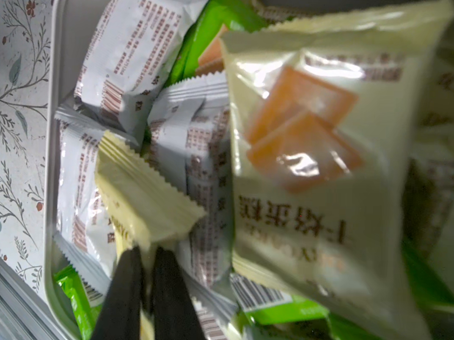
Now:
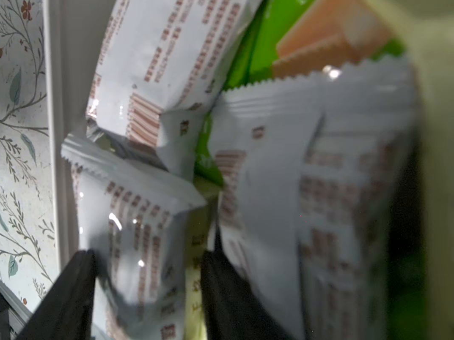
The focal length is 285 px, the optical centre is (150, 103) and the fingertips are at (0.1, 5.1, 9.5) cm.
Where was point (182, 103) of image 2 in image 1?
[136, 89]
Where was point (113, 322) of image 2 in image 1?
[77, 230]
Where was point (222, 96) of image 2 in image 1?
[165, 88]
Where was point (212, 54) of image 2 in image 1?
[155, 60]
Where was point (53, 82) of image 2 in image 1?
[54, 71]
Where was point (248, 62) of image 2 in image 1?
[183, 68]
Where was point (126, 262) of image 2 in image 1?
[88, 184]
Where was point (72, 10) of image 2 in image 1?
[71, 21]
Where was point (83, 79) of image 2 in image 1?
[74, 69]
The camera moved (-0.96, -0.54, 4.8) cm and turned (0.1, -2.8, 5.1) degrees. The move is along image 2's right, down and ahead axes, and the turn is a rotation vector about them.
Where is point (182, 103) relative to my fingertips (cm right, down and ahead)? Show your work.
Same point in image 1: (136, 89)
Lens distortion: small
Without the rotation = (136, 89) rotated by (-0.1, 2.8, -5.1) degrees = (149, 90)
Shift in x = 149 - 182 = -33 px
Pixels from centre = 149 - 150 = -1 px
Depth = (focal length * move right - pixels from centre * move ahead) / shift = (285 * (-0.96) - (-1) * 4.8) / (-33) = (-273.6 - (-4.8)) / (-33) = -268.8 / (-33) = 8.1 cm
Right of the camera = (x - centre x) * depth / focal length = (182 - 150) * 8.1 / 285 = 0.9 cm
Down from the camera = (y - centre y) * depth / focal length = (103 - 103) * 8.1 / 285 = 0.0 cm
From the fingertips = (right, down, depth) - fingertips = (0.9, 0.0, 8.1) - (0.1, 5.1, 9.5) = (0.8, -5.1, -1.4) cm
Between the fingers? no
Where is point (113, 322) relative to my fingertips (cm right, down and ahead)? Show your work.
Same point in image 1: (77, 230)
Lens distortion: small
Without the rotation = (77, 230) rotated by (-0.1, 2.8, -5.1) degrees = (103, 235)
Shift in y = 235 - 322 = -87 px
Pixels from centre = 235 - 103 = 132 px
Depth = (focal length * move down - pixels from centre * move ahead) / shift = (285 * (-0.54) - 132 * 4.8) / (-87) = (-153.9 - 633.6) / (-87) = -787.5 / (-87) = 9.1 cm
Right of the camera: about -1.2 cm
Down from the camera: about 6.5 cm
From the fingertips = (right, down, depth) - fingertips = (-1.2, 6.5, 9.1) - (0.1, 5.1, 9.5) = (-1.3, 1.4, -0.4) cm
Between the fingers? maybe
